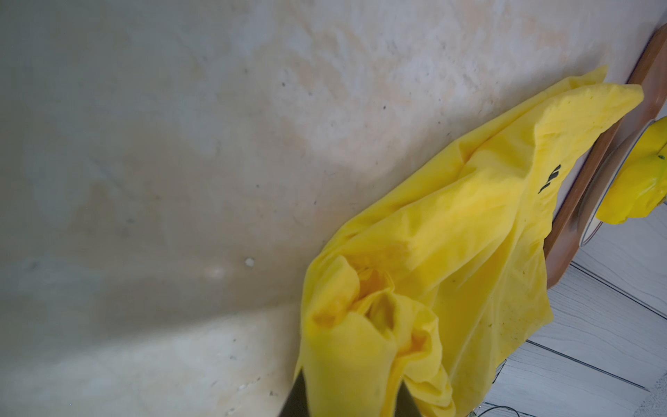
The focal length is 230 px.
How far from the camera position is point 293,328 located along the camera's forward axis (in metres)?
0.118

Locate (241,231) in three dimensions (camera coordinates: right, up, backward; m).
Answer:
(-0.034, -0.006, -0.083)

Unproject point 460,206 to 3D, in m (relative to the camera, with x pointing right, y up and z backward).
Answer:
(0.061, 0.004, -0.116)

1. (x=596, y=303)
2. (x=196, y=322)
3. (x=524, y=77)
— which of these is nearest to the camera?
(x=196, y=322)

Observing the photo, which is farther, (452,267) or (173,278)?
(452,267)

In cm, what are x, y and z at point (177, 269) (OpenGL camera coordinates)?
(-5.2, -1.7, -7.6)

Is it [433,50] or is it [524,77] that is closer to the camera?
[433,50]

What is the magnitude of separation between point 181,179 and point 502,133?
167 mm

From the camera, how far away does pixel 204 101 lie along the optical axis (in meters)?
0.063

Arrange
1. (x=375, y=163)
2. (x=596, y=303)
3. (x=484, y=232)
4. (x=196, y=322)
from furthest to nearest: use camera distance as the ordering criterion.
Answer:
(x=596, y=303)
(x=484, y=232)
(x=375, y=163)
(x=196, y=322)

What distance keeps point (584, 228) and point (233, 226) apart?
0.491 meters

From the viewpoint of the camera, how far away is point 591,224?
373mm

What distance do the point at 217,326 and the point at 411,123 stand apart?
0.118 meters

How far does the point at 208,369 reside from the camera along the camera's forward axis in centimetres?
9.8

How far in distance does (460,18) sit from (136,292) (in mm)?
160

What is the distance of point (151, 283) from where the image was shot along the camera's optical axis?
73 millimetres

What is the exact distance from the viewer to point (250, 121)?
2.81 inches

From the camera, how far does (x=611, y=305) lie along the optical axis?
50.4 centimetres

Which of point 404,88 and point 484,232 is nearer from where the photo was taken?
point 404,88

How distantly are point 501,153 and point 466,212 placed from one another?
0.156 feet

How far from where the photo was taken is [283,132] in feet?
0.258

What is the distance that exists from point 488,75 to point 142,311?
0.619 feet

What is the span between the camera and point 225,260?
0.275ft
